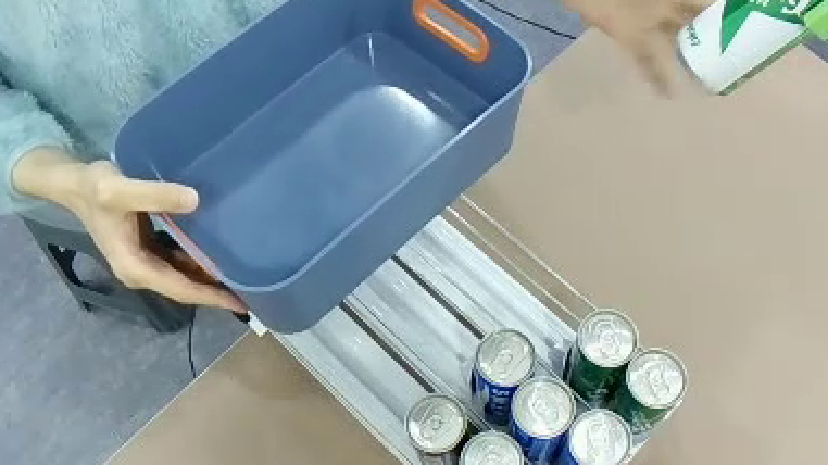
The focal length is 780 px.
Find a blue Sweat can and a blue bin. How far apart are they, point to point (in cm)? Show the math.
Blue Sweat can: pixel (544, 409), depth ≈ 61.8 cm
Blue bin: pixel (327, 133), depth ≈ 65.2 cm
Gap in the image plane ≈ 29.0 cm
Depth gap = 65.2 − 61.8 = 3.4 cm
Straight-line distance = √(gap in the image plane² + depth gap²) = √(29.0² + 3.4²) = 29.2 cm
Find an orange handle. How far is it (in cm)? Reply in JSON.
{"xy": [433, 14], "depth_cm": 61.8}
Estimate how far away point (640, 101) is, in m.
0.896
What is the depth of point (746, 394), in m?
0.750
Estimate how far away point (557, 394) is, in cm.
62.4
